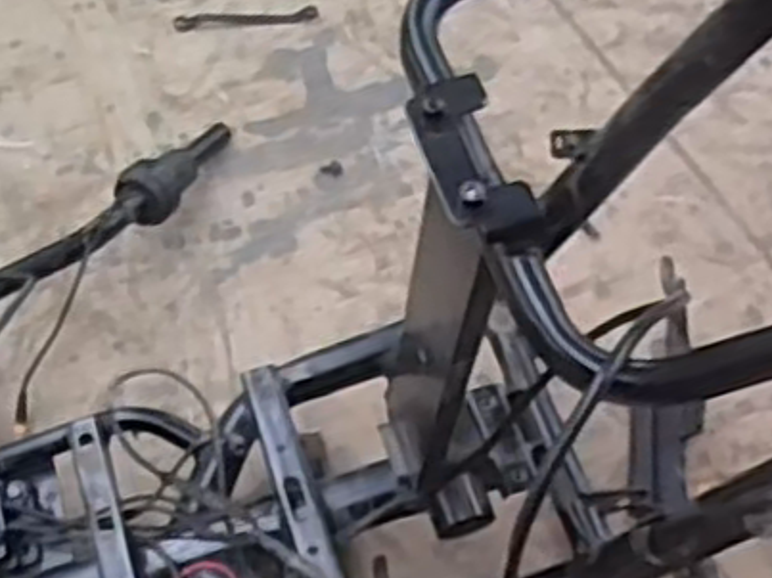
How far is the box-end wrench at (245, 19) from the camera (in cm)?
112.7
